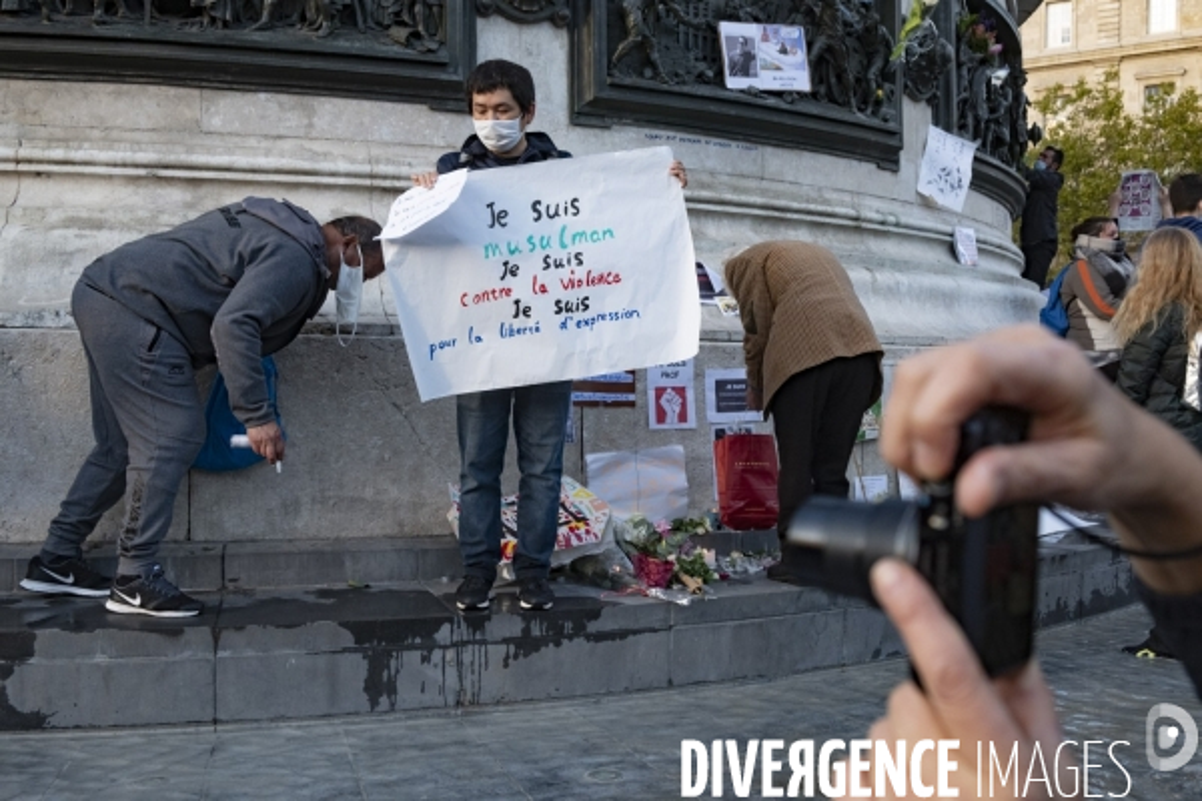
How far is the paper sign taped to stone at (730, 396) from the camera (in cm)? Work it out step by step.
Edges: (706, 417), (762, 417)
True span ≈ 29.9 cm
Span in the image = 762 - 706 = 56 px
Focal length ≈ 1340 px
Depth = focal length * true span / span in the image = 1340 * 29.9 / 56 = 715.5 cm
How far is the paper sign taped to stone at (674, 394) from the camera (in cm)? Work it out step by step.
Edges: (671, 364), (671, 429)
True span ≈ 33.7 cm
Span in the image = 429 - 364 = 65 px
Depth = focal length * true span / span in the image = 1340 * 33.7 / 65 = 694.7 cm
